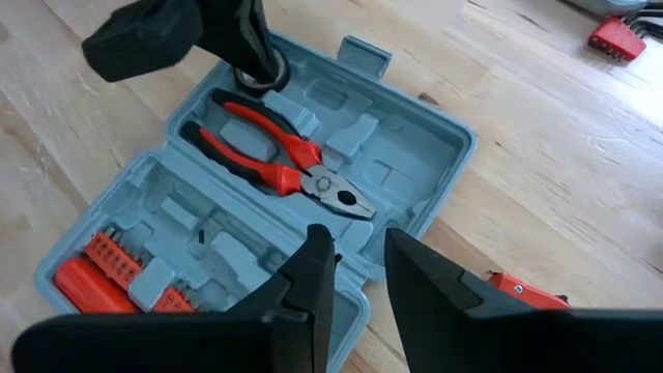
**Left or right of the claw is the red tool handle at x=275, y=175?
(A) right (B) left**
(B)

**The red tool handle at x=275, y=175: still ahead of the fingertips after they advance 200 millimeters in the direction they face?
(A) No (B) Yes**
(A)

